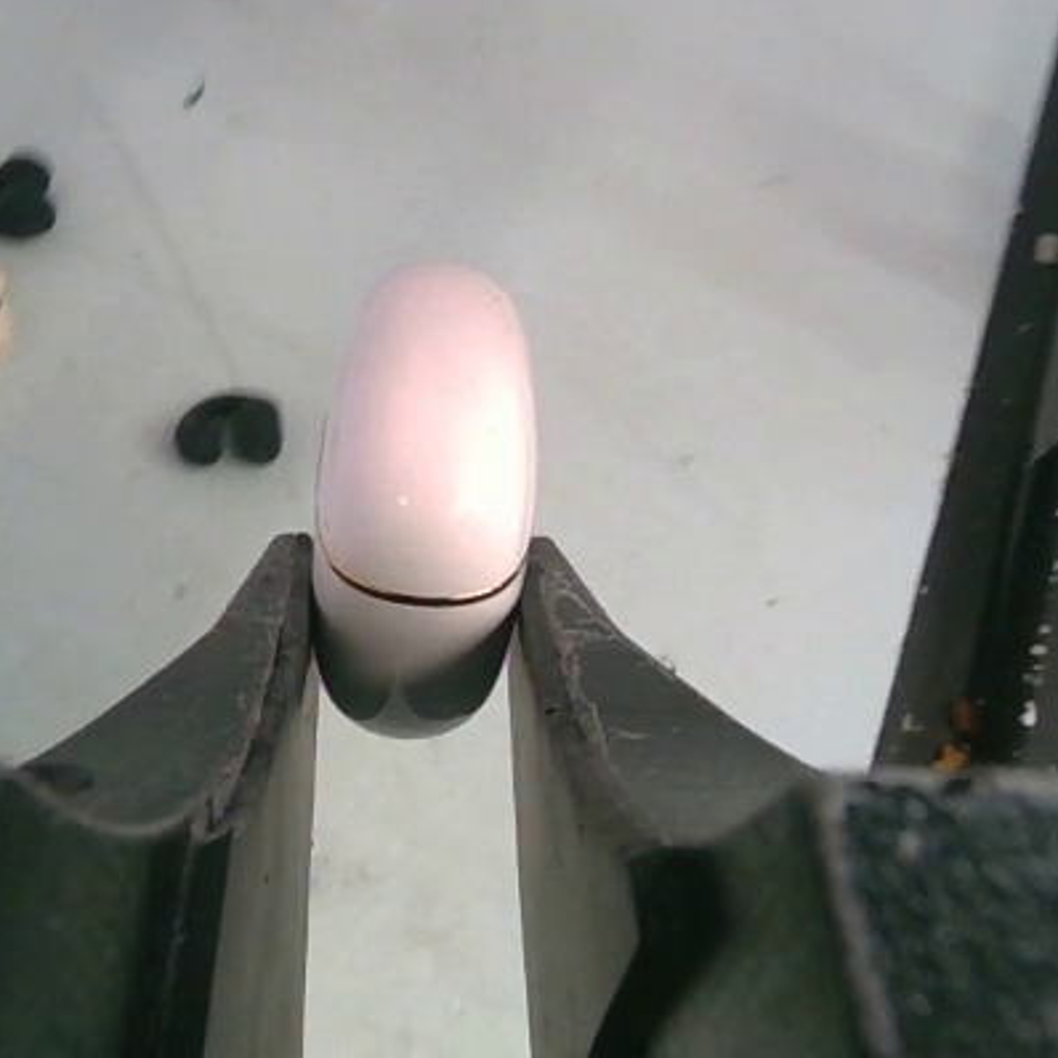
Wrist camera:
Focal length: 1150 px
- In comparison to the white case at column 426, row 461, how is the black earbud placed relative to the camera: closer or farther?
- farther
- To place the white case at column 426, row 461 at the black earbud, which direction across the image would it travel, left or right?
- left
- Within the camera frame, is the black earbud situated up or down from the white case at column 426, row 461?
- up
